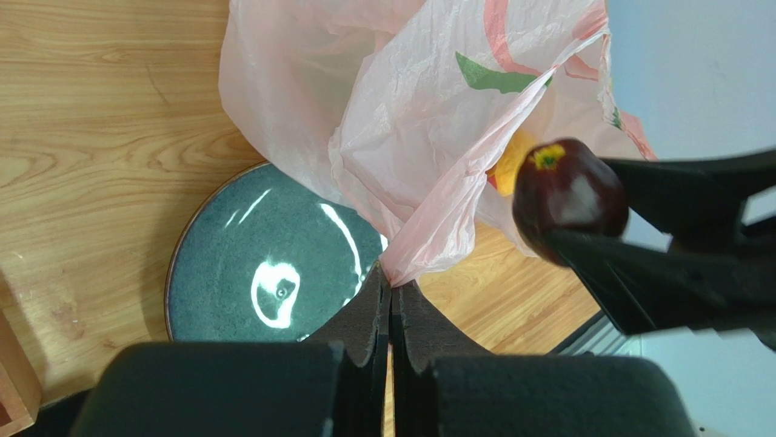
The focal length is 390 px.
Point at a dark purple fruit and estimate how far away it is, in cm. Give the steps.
Position in the image: (570, 190)
Edges: (515, 223), (614, 173)
Size in pixels = √((614 - 515)² + (223 - 173)²) = 111 px
Physical size ≈ 6.9 cm
Depth = focal length · physical size / size in pixels = 390 · 6.9 / 111 = 24.2 cm
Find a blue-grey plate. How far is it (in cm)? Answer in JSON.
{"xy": [279, 249], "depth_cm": 32.5}
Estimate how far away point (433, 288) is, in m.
0.45
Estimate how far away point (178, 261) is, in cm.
26.3
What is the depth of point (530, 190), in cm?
25.1
